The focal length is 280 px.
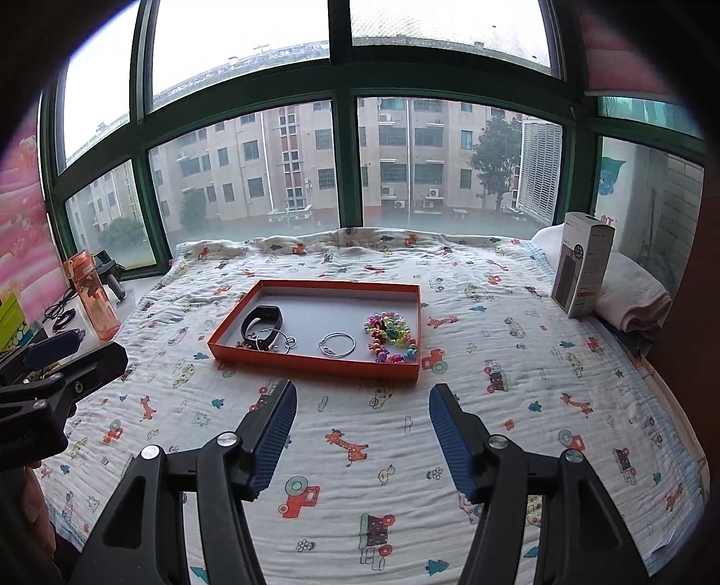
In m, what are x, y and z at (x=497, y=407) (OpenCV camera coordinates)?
(0.157, 0.111, 0.279)

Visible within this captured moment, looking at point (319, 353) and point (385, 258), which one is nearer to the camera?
point (319, 353)

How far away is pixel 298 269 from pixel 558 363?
53.1 cm

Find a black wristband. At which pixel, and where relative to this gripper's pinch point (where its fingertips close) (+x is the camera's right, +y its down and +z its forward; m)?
[261, 321], offset (-0.170, -0.020, 0.317)

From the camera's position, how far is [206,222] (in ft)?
2.22

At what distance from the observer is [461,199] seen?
638 mm

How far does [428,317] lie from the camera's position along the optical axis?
0.43m

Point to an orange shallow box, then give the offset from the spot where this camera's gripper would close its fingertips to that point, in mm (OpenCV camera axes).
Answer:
(311,360), offset (-63, 24, 202)

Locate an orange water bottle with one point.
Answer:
(92, 299)

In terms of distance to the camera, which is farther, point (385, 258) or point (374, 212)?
point (374, 212)

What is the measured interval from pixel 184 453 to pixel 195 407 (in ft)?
0.95

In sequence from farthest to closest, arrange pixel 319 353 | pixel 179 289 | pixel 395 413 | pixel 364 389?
pixel 179 289 > pixel 319 353 > pixel 364 389 > pixel 395 413

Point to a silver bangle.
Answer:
(336, 345)

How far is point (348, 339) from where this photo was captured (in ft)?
1.30

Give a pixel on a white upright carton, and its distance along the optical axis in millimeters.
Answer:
(585, 266), 343 millimeters

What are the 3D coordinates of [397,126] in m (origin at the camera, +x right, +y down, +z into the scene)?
(0.083, -0.430, 0.537)

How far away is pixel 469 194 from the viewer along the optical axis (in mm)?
628

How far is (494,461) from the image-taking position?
66mm

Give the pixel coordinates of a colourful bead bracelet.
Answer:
(392,338)

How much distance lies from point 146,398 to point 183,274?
421mm

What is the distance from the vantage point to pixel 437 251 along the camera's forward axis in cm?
62.2

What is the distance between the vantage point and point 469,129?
529 millimetres

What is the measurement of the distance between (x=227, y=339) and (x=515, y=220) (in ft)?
2.47
